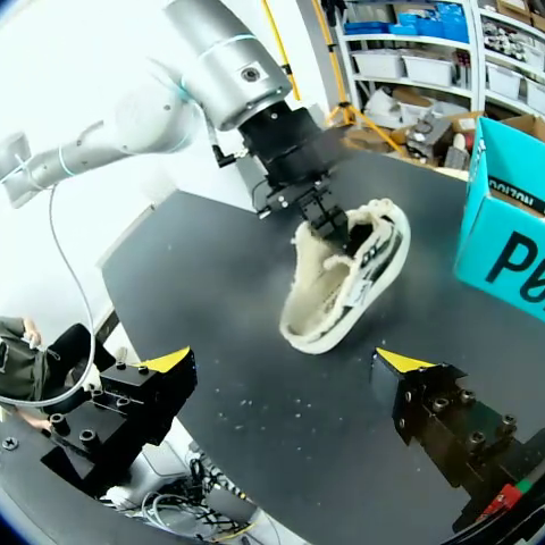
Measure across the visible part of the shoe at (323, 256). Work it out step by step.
True span ≈ 13.0 cm
Edges: (295, 232), (373, 300)
Span in pixels = sqrt((373 - 295)^2 + (300 - 232)^2) = 103 px
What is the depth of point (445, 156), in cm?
129.5
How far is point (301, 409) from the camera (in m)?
0.259
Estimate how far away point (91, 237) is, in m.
1.164
